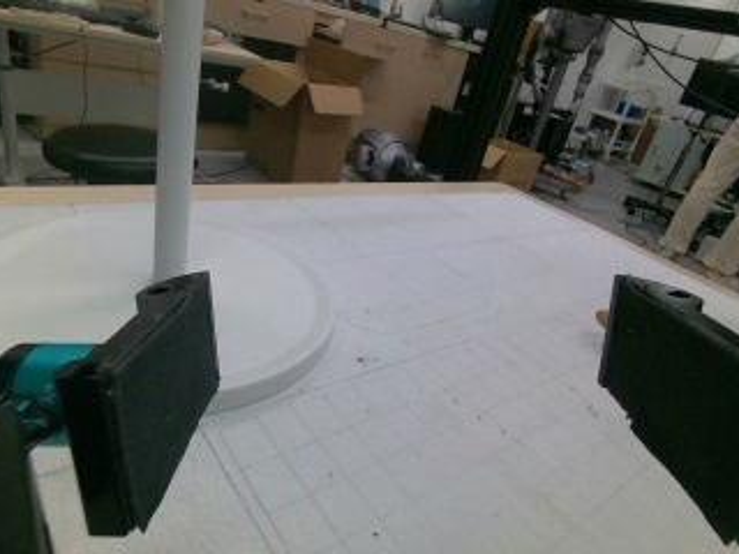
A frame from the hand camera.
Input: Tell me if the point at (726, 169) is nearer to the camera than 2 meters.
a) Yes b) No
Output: b
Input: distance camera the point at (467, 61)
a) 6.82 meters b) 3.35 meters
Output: b
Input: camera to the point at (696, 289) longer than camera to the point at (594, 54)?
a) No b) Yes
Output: a
